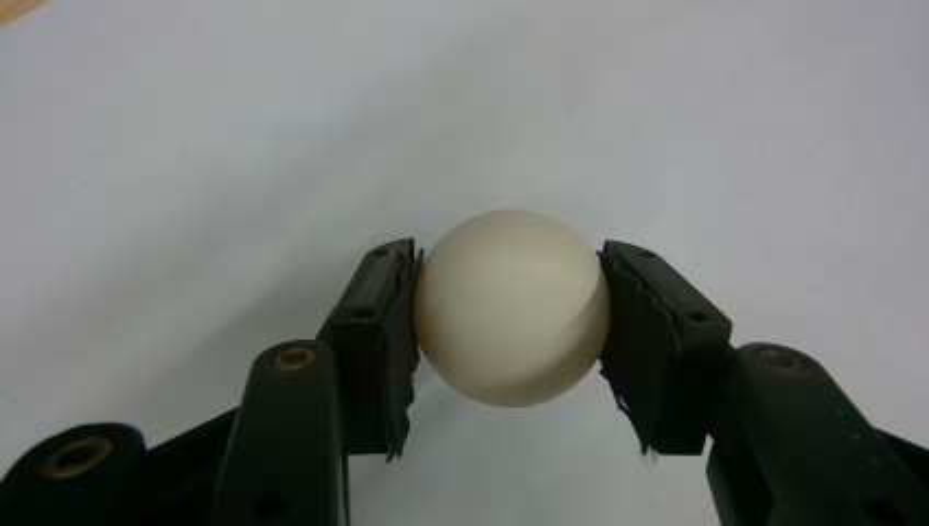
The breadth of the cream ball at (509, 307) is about 1.4 inches.
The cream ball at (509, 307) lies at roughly 3.3 inches from the camera.
